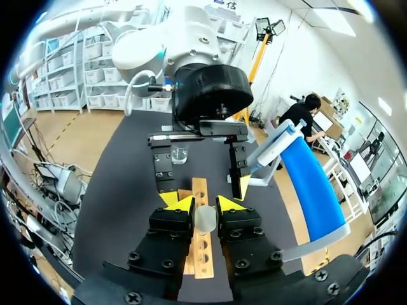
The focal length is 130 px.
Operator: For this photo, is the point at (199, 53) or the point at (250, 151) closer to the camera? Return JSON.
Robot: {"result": "point at (199, 53)"}
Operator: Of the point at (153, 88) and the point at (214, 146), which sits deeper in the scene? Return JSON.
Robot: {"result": "point at (214, 146)"}
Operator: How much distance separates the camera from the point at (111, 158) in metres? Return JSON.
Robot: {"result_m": 0.39}
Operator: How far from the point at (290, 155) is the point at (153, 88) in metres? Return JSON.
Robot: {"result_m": 0.29}
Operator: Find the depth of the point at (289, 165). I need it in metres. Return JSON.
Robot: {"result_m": 0.25}
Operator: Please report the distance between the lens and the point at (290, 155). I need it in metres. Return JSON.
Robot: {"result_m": 0.26}
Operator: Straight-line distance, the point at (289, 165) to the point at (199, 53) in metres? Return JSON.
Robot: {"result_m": 0.27}
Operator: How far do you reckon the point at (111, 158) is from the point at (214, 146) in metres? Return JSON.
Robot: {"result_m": 0.41}
